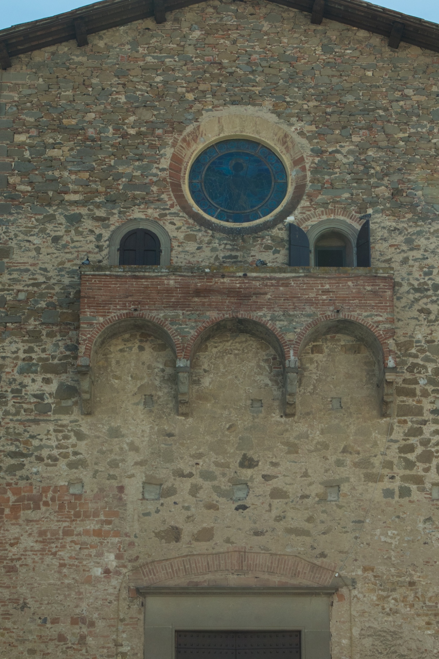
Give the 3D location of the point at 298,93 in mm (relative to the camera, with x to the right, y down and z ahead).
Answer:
(1012, -3028, 12494)

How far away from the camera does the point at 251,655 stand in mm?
10177

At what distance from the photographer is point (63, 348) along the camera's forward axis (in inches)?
442

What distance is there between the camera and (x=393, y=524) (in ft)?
34.5

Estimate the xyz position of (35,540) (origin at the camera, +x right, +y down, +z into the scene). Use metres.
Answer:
(-2.01, 2.31, 10.45)

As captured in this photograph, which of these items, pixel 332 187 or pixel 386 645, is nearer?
pixel 386 645

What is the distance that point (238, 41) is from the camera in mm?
12812

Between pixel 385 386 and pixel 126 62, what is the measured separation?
543 centimetres

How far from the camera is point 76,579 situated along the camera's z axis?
1030 centimetres

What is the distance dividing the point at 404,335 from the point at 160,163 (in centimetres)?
370

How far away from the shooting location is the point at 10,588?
404 inches

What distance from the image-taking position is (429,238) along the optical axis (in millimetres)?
11744

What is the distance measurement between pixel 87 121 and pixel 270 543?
5743 millimetres

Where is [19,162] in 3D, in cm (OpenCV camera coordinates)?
(-248, -206, 1204)

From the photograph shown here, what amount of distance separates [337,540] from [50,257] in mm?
4751

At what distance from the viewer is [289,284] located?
11026 mm

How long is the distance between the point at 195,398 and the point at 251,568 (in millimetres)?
2044

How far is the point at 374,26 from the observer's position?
12.7m

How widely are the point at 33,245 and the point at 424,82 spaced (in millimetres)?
5440
